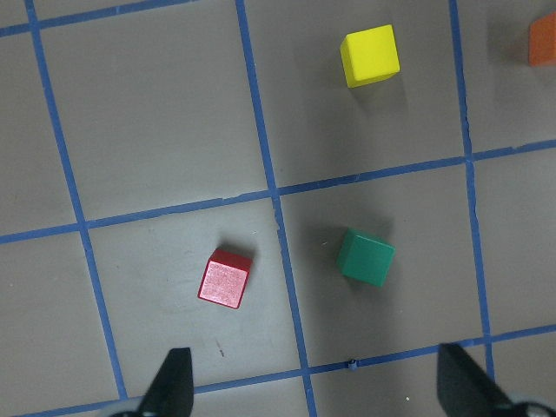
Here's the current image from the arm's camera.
Q: is the yellow block at (369, 52) thinner than 2 cm across
Return JSON.
A: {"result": false}
Q: In this picture, how far from the camera is the red block at (227, 271) in centimeters? Return JSON.
A: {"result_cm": 45.6}
Q: I'm about to grab the red block at (227, 271). How wide is it in centimeters? Return JSON.
A: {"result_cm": 4.8}
